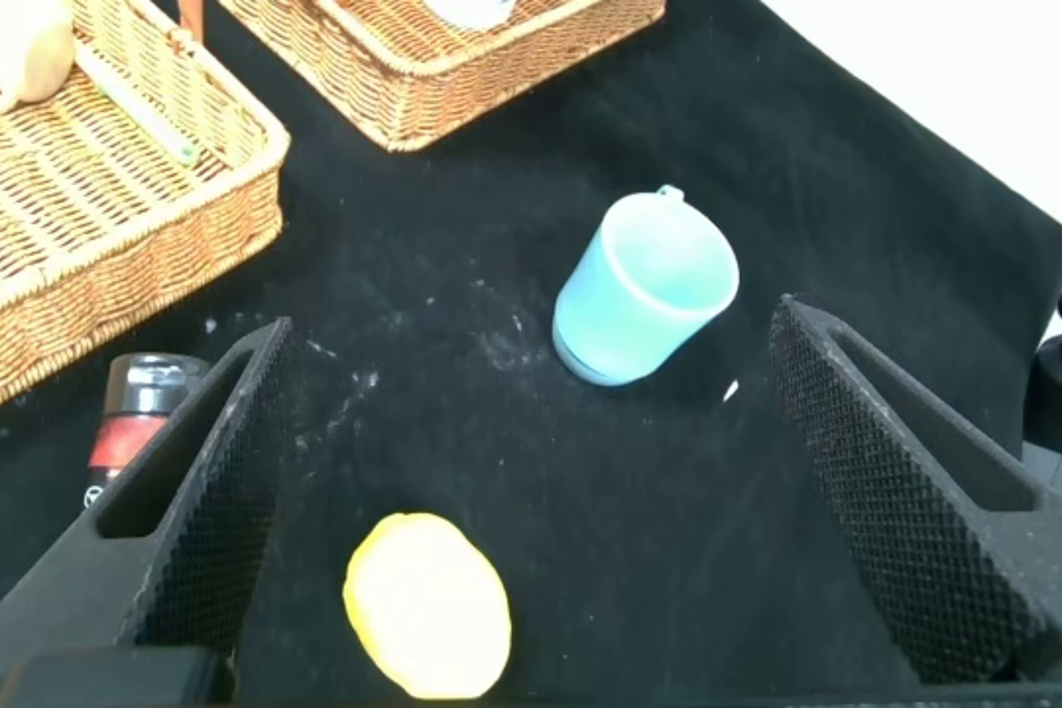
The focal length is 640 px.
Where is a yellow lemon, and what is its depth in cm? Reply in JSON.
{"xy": [429, 604], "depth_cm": 25.0}
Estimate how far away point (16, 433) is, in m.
0.287
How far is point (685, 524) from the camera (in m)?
0.358
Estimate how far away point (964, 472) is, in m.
0.090
